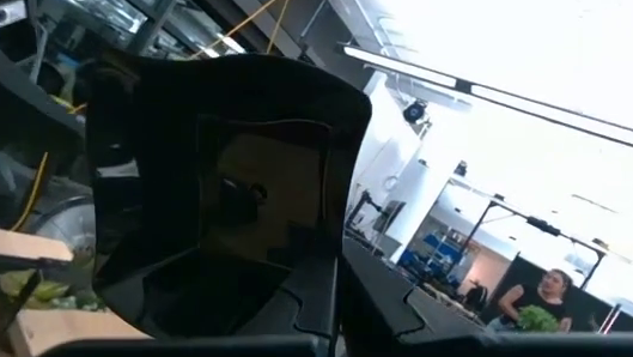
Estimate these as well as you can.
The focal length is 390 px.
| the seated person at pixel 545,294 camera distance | 3.3 m |
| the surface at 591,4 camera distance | 2.6 m |
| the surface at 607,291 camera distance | 3.7 m |
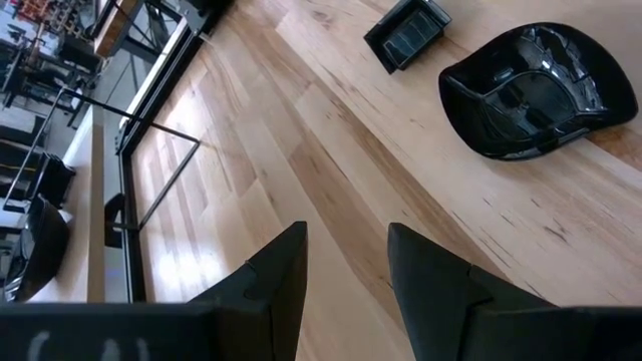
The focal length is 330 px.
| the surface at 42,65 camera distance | 3.7 m |
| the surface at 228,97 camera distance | 0.5 m |
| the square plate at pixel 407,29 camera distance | 0.3 m |
